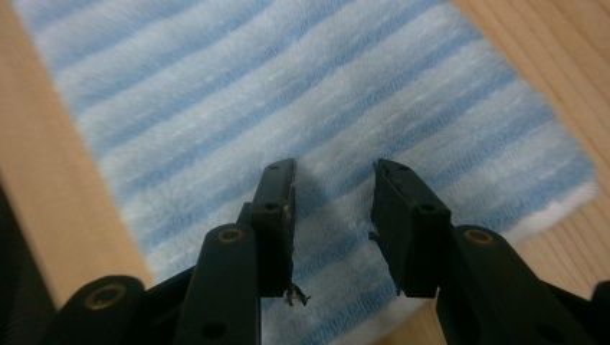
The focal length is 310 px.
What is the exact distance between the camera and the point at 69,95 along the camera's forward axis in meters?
0.14

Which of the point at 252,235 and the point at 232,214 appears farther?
the point at 232,214

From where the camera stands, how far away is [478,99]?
0.448ft

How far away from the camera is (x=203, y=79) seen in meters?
0.14

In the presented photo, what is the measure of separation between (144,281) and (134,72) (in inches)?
3.66

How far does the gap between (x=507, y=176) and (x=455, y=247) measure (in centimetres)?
8.3

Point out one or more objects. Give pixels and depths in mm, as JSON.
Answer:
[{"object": "cloth", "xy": [288, 92], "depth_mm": 140}]

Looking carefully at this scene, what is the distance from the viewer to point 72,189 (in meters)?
0.13

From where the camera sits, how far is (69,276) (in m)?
0.13

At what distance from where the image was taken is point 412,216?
0.07 m

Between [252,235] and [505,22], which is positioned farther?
[505,22]

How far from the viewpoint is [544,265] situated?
0.404 ft

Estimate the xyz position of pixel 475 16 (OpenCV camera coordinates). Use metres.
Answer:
(0.078, -0.071, 0.142)

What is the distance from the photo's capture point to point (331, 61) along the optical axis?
14.2cm

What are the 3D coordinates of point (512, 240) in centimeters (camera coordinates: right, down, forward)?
(8.4, 2.8, 12.5)

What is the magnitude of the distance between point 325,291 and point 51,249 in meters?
0.12

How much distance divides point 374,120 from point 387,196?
0.182ft
